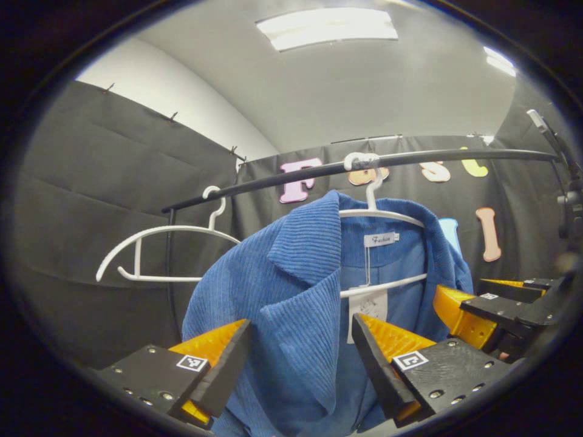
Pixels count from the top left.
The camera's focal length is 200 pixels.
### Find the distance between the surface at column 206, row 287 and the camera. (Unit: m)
0.144 metres

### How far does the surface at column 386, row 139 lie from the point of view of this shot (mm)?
1080 millimetres

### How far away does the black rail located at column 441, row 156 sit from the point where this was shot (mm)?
202 millimetres

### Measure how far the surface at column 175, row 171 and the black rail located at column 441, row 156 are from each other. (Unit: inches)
48.4 inches

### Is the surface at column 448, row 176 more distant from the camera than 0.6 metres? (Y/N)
Y

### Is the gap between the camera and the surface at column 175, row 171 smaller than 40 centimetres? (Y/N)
N

